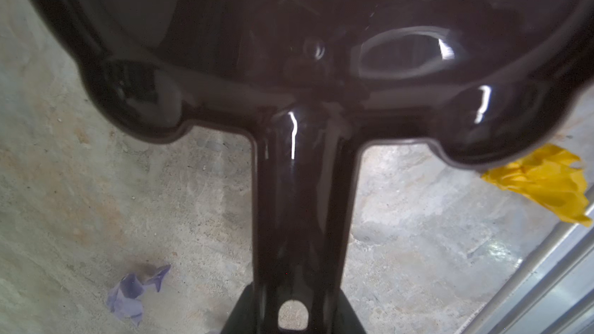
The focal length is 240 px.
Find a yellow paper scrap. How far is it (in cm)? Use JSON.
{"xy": [539, 176], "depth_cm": 9.7}
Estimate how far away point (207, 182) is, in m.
0.14
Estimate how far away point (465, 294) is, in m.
0.15
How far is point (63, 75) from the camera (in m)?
0.12
